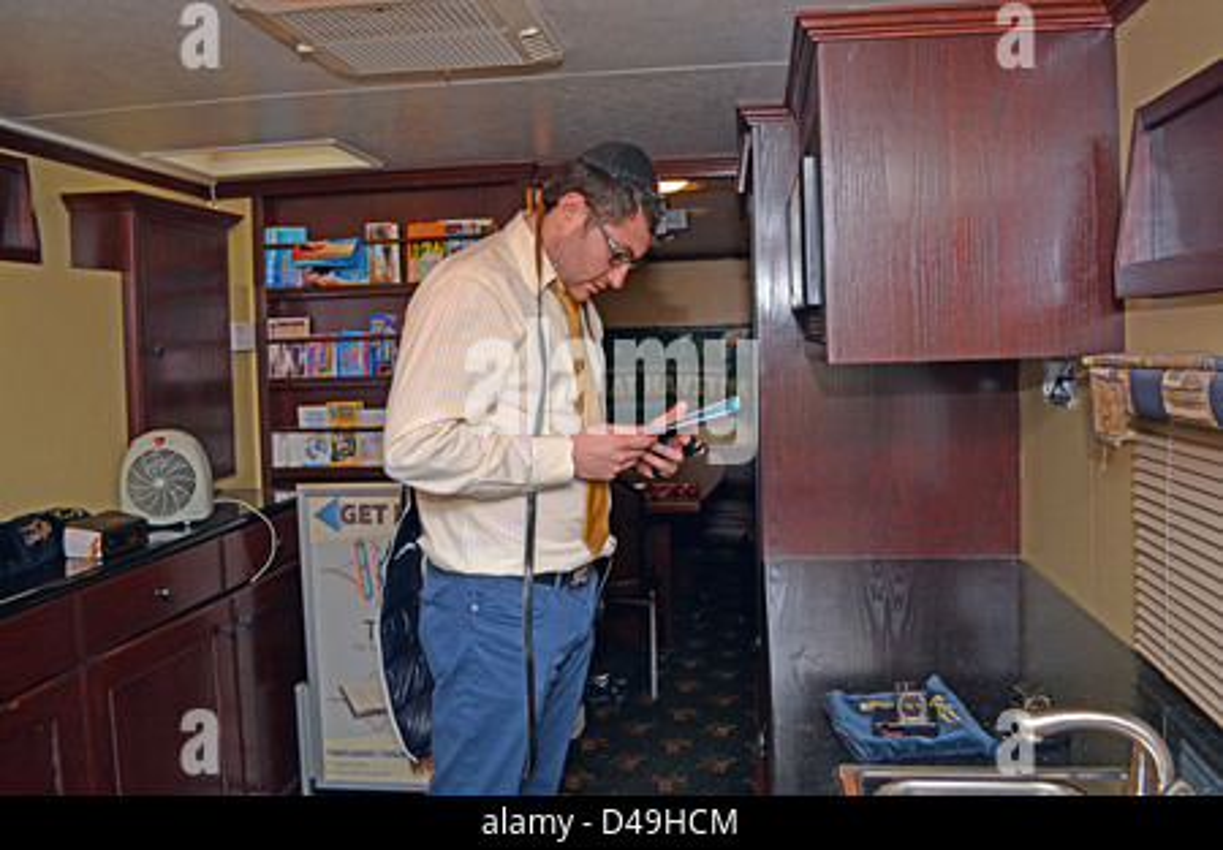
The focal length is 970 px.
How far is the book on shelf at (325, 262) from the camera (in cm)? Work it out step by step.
Edges: (292, 263), (369, 260)
Real size: about 36.9 cm
Size in the image = sqrt((369 - 292)^2 + (263 - 260)^2) = 77 px
Distance = focal length * real size / size in the image = 970 * 36.9 / 77 = 464.8 cm
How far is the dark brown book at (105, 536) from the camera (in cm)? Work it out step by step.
Edges: (63, 549), (148, 526)
Real size: about 24.0 cm
Size in the image = sqrt((148 - 63)^2 + (549 - 526)^2) = 88 px
Distance = focal length * real size / size in the image = 970 * 24.0 / 88 = 264.5 cm
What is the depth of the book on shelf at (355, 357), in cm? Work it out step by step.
Edges: (353, 331), (353, 377)
Real size: about 22.4 cm
Size in the image = 377 - 331 = 46 px
Distance = focal length * real size / size in the image = 970 * 22.4 / 46 = 472.3 cm
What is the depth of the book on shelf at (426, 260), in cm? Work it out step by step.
Edges: (417, 240), (417, 283)
Real size: about 20.5 cm
Size in the image = 283 - 240 = 43 px
Distance = focal length * real size / size in the image = 970 * 20.5 / 43 = 462.4 cm
